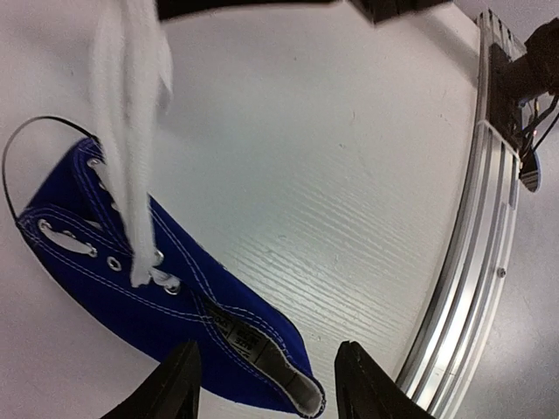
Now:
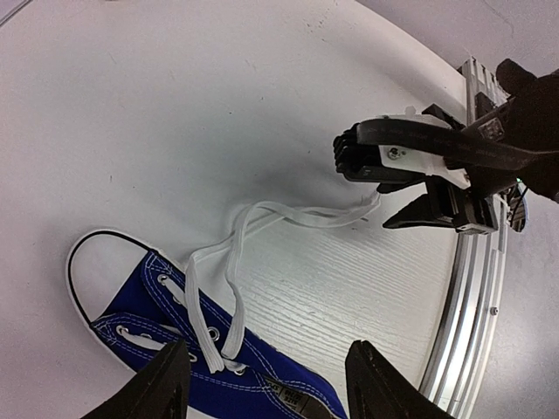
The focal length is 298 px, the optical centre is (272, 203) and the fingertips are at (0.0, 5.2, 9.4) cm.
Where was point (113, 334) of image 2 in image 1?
[36, 232]
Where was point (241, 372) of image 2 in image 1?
[175, 291]
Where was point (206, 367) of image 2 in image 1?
[128, 277]
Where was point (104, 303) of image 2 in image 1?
[30, 192]
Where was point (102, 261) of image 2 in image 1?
[36, 144]
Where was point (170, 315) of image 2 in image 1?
[94, 208]
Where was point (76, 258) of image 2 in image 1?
[12, 143]
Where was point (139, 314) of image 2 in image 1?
[63, 206]
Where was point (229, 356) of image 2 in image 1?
[153, 260]
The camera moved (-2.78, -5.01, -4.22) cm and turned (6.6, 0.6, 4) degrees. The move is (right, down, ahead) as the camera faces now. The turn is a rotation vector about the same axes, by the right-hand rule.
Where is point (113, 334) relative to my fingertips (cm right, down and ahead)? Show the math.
Match in image 1: (36, 232)
Lens distortion: too large to triangulate
Depth ≈ 17.6 cm
Right of the camera ≈ -11.3 cm
Down from the camera ≈ 9.3 cm
From the fingertips = (right, down, depth) - fingertips = (-11.3, 9.3, 17.6) - (0.0, 5.2, 9.4) = (-11.3, 4.1, 8.2) cm
If I closed now, would that point be between the fingertips? no
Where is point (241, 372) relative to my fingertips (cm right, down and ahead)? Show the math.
Match in image 1: (175, 291)
Lens distortion: large, but it has little effect on this depth
Without the rotation = (175, 291) rotated by (-6.6, -0.6, -4) degrees = (175, 337)
Disparity in x = 175 - 241 = -66 px
Pixels from centre = 175 - 272 = -97 px
Depth = (focal length · move right - pixels from centre · move ahead) / disparity = (298 · (-2.78) - (-97) · (-4.22)) / (-66) = (-828.44 - 409.34) / (-66) = -1237.78 / (-66) = 18.8 cm
Right of the camera ≈ -2.2 cm
Down from the camera ≈ 12.0 cm
From the fingertips = (right, down, depth) - fingertips = (-2.2, 12.0, 18.8) - (0.0, 5.2, 9.4) = (-2.2, 6.8, 9.4) cm
If I closed now, would that point be between the fingertips? no
